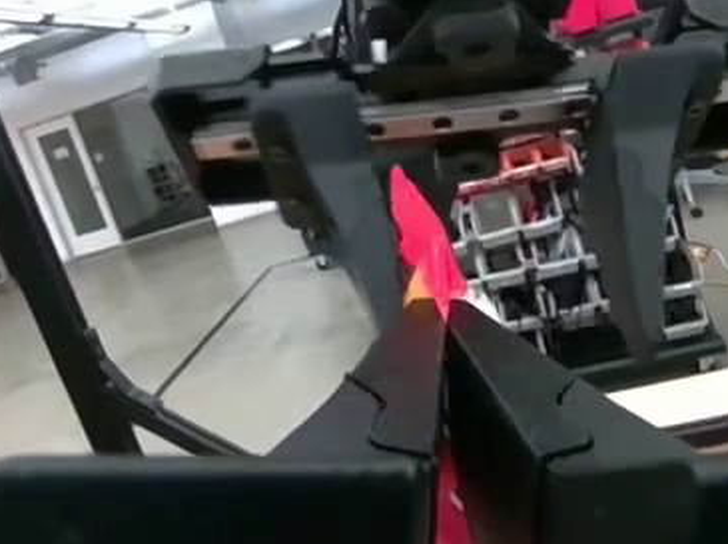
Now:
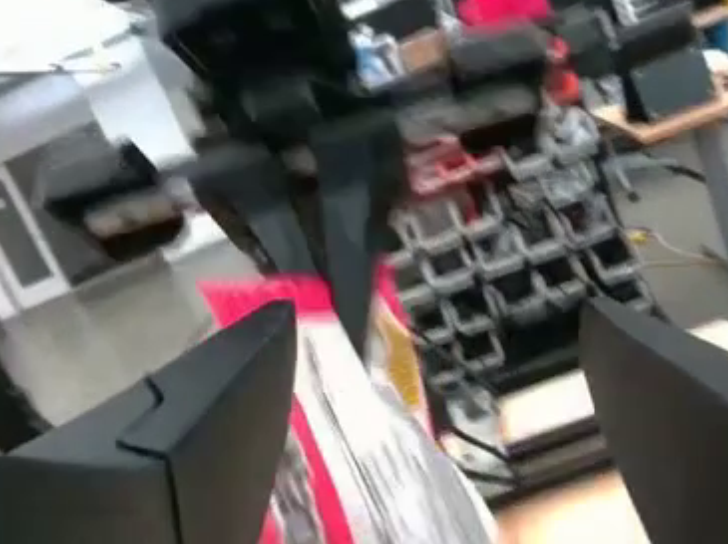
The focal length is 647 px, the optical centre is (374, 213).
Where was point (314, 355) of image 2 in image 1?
hidden
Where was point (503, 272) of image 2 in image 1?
[557, 272]
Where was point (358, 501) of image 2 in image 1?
hidden
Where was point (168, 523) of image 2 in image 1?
on the gripper
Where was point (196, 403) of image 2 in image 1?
on the gripper
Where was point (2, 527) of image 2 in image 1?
on the gripper
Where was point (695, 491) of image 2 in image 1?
on the gripper
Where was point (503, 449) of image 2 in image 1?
hidden
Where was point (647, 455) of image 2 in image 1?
on the gripper
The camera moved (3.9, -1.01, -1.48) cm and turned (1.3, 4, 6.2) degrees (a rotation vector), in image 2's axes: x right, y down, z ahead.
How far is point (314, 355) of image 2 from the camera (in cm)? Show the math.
Same point in image 1: hidden, so can't triangulate
Estimated depth ~ 16.4 cm
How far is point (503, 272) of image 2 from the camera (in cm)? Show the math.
Same point in image 1: (557, 272)
Lens distortion: small
With the camera's turn undone = (557, 272) rotated by (-1.3, -4, -6.2) degrees = (515, 268)
Shift in x = 515 - 503 = 12 px
Pixels from centre = 515 - 374 = 141 px
Depth = (focal length * move right - pixels from centre * move ahead) / shift = (647 * 3.9 - 141 * (-1.48)) / 12 = (2523.3 - (-208.68)) / 12 = 2731.98 / 12 = 227.7 cm
